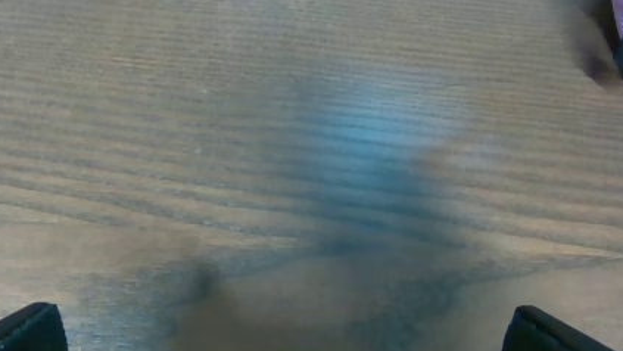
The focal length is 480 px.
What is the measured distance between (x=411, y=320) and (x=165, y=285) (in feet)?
0.300

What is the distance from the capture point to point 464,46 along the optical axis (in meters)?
0.239

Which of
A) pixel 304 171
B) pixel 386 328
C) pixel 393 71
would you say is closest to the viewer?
pixel 386 328

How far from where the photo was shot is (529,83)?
0.766 feet

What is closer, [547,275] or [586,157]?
[547,275]

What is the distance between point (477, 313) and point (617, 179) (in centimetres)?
9.3

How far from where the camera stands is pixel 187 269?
17.8 centimetres

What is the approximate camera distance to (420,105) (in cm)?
22.1

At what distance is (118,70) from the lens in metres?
0.212

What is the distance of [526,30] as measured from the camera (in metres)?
0.248

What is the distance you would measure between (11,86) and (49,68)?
0.71 inches

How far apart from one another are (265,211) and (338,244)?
0.031m

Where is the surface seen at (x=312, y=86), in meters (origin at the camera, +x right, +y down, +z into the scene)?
(0.000, -0.041, 0.219)

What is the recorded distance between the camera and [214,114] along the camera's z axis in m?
0.207

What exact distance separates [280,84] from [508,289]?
12.7 centimetres

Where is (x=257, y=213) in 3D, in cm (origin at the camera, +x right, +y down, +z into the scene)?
(-2.2, 1.5, 19.0)

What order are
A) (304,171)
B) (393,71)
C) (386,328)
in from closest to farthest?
(386,328) < (304,171) < (393,71)

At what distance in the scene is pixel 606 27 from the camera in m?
0.255

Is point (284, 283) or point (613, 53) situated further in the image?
point (613, 53)

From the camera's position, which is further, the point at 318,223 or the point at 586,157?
the point at 586,157

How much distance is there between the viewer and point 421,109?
0.220m

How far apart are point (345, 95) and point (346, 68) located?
0.049ft

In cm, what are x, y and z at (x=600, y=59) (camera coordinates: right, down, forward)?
(14.3, -5.8, 24.5)
